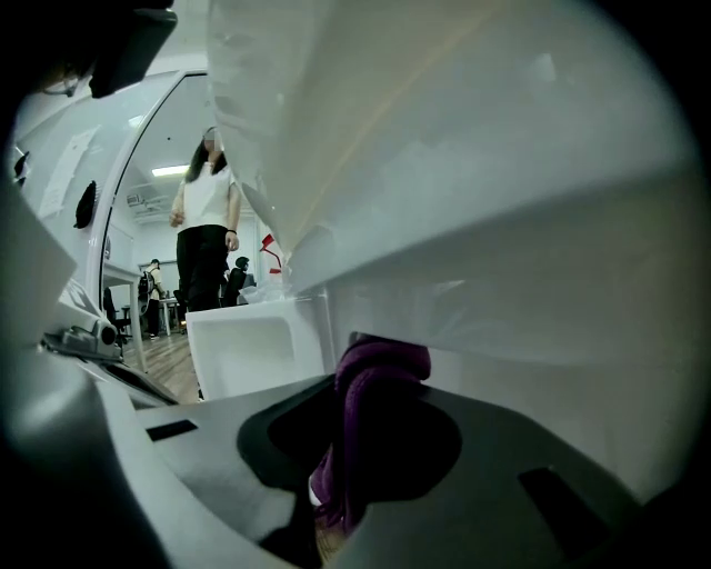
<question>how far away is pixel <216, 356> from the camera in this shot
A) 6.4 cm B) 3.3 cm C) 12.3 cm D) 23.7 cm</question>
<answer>D</answer>
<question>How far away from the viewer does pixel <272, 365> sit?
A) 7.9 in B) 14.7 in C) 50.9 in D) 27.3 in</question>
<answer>A</answer>
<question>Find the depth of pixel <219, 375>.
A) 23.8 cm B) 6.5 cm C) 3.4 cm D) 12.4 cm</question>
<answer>A</answer>
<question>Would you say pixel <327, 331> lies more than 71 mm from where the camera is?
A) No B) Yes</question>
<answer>B</answer>
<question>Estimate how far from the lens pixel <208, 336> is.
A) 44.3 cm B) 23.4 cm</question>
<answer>B</answer>
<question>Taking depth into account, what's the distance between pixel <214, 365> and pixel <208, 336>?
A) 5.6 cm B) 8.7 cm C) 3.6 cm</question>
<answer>A</answer>
